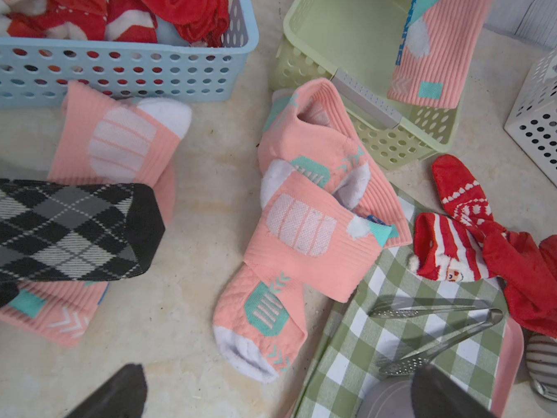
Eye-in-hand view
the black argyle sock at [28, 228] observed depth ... 19.8 cm
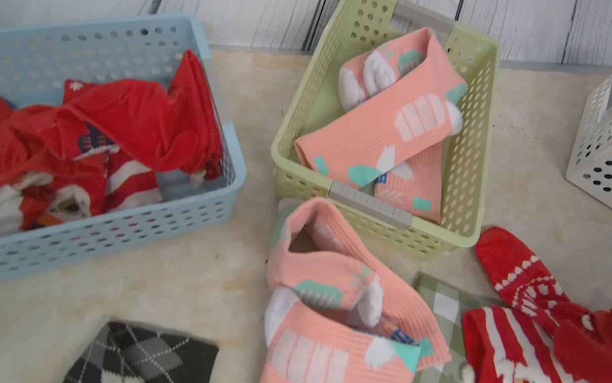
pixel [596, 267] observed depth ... 41.6 cm
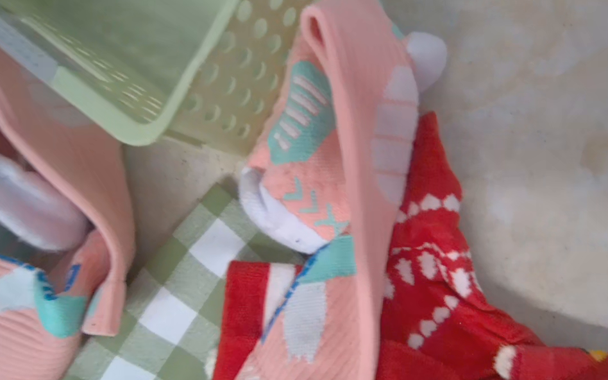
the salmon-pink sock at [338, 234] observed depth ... 22.1 cm
